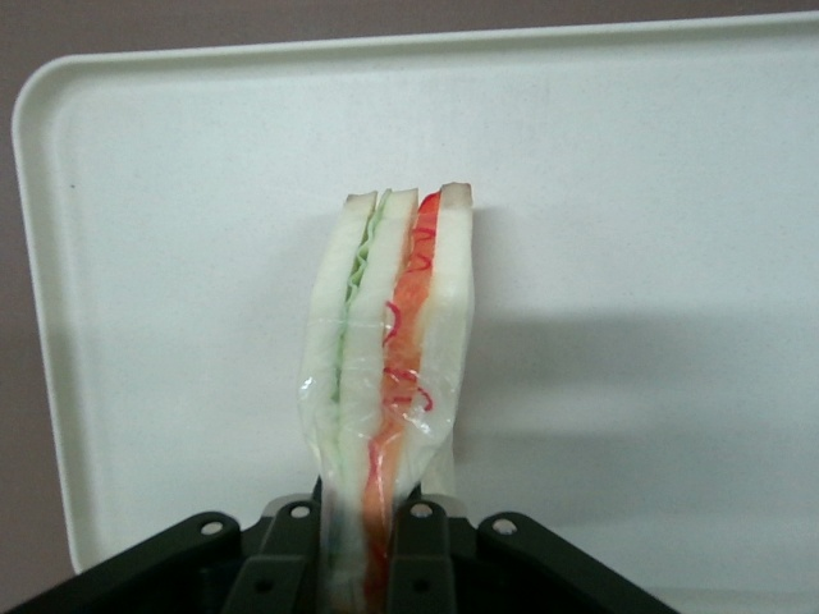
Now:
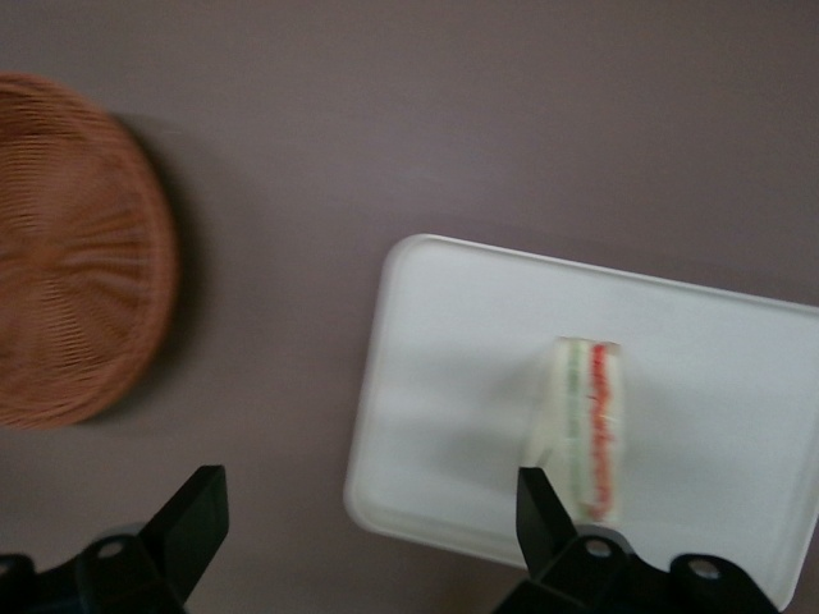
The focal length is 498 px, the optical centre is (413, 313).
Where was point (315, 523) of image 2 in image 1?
out of view
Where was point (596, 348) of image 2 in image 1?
[416, 204]
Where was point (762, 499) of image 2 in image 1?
[789, 418]
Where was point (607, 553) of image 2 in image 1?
on the gripper
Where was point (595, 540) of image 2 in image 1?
on the gripper
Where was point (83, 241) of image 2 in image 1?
out of view
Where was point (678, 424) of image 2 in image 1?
[607, 312]
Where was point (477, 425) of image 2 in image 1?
[254, 396]
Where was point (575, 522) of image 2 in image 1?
on the gripper
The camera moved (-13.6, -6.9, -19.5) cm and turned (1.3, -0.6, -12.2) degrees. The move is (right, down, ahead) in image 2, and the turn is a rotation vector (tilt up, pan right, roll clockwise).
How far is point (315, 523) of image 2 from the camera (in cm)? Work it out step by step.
In image 1: out of view, so can't triangulate
Depth ≈ 46.0 cm
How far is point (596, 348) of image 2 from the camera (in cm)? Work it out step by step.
In image 1: (416, 204)
Lens distortion: small
With the camera's turn undone = (416, 204) rotated by (-1.3, 0.6, 12.2) degrees = (443, 219)
Shift in x = 443 - 596 = -153 px
Pixels from centre = 443 - 413 = 30 px
Depth = (focal length × move right - pixels from centre × move ahead) / shift = (498 × (-13.6) - 30 × (-19.5)) / (-153) = (-6772.8 - (-585)) / (-153) = -6187.8 / (-153) = 40.4 cm
